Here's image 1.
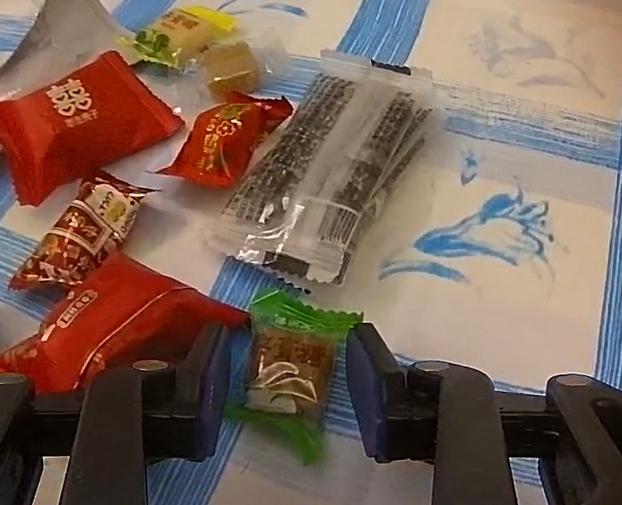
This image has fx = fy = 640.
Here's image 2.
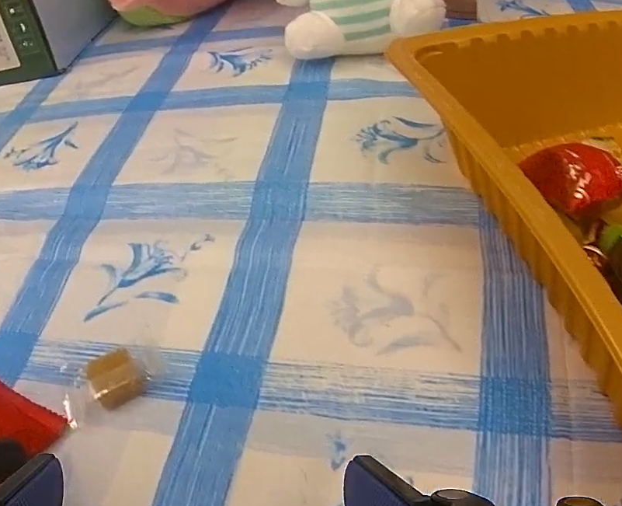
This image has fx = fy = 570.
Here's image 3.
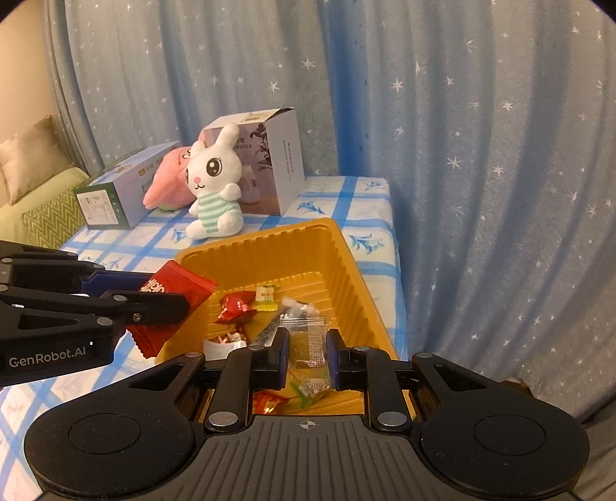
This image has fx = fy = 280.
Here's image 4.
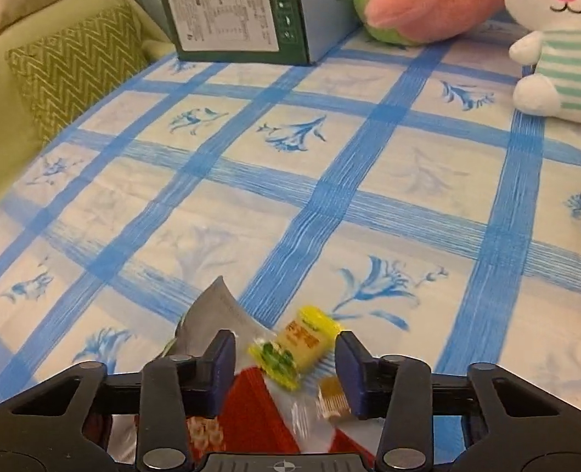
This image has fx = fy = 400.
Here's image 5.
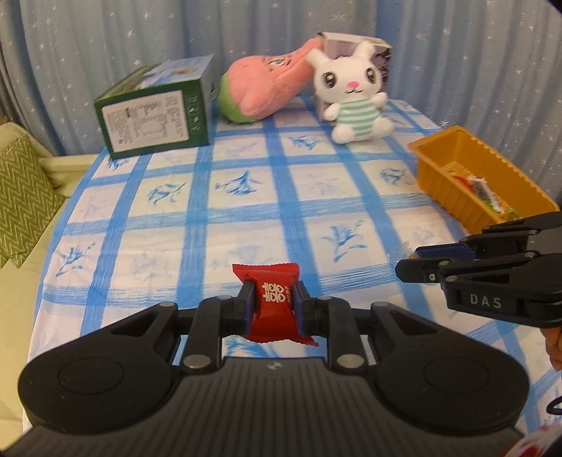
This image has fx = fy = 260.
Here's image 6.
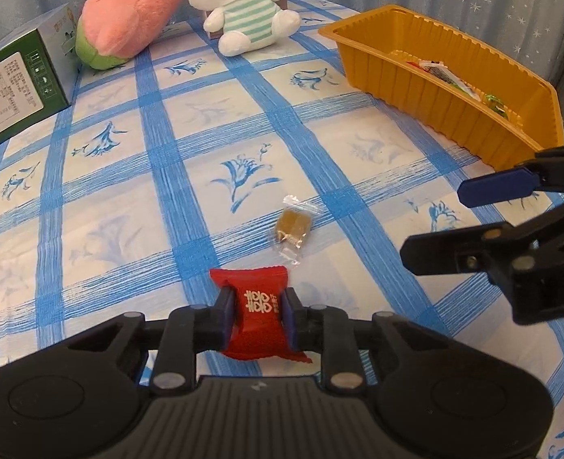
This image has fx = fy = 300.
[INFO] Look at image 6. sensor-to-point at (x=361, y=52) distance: 248 mm.
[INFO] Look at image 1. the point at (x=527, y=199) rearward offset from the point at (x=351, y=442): 36 mm.
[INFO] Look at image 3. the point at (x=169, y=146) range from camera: 674 mm.
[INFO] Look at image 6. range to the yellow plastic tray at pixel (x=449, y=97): 219 mm.
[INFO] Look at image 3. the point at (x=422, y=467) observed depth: 41 mm.
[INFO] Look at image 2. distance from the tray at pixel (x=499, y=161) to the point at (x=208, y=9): 417 mm.
